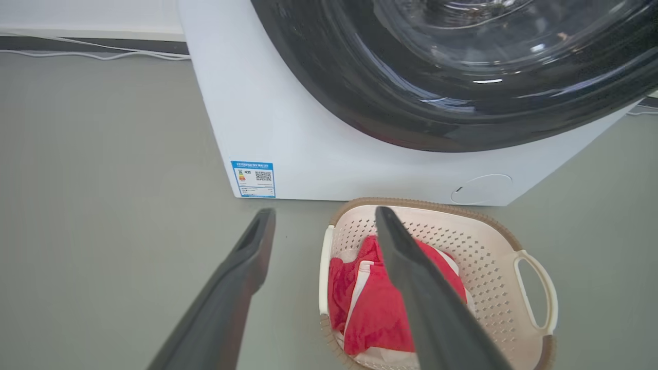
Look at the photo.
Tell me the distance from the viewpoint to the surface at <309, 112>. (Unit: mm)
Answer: 374 mm
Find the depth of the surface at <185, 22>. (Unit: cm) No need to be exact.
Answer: 28 cm
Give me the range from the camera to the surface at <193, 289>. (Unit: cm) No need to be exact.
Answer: 46 cm
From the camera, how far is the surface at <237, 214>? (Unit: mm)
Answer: 569 mm
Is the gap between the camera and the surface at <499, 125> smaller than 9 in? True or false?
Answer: False
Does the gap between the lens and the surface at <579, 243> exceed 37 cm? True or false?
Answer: True
